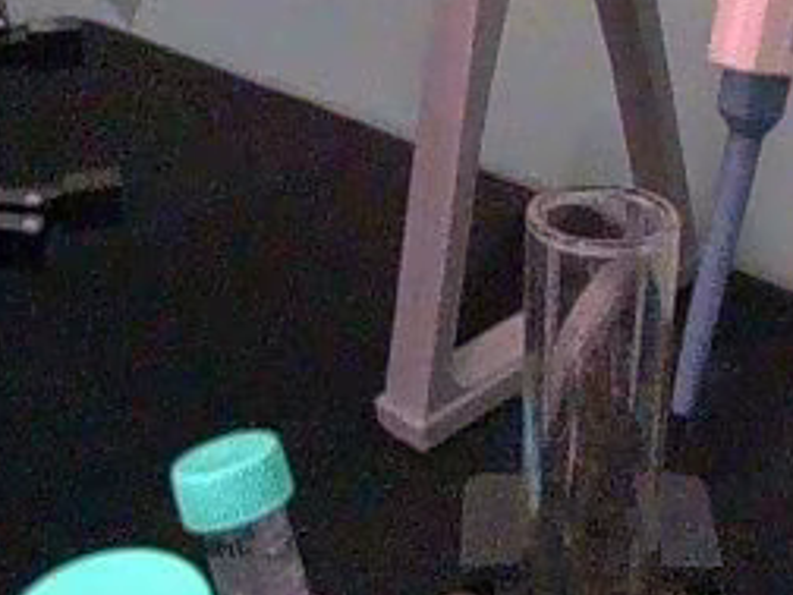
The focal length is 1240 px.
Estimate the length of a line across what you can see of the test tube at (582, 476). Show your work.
Physical size ≈ 1.5 cm
Opposite edges: (524, 475), (656, 478)
Apparent size = √((656 − 524)² + (478 − 475)²) = 132 px
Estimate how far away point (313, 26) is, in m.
0.719
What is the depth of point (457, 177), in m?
0.410
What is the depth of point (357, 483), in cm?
41.8
